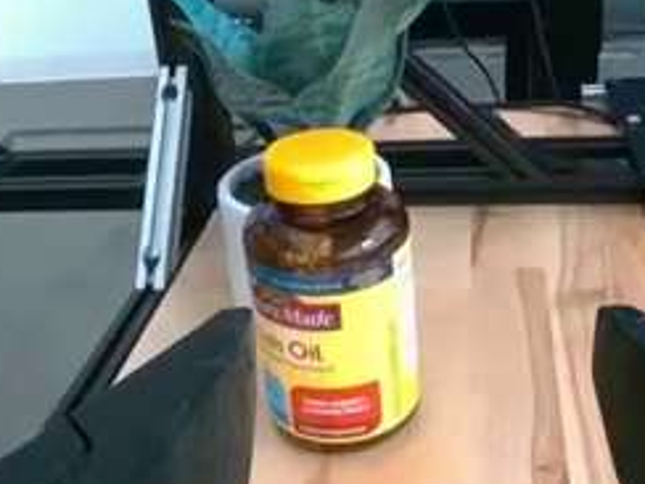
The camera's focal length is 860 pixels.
gripper opening for the yellow cap = 4 cm
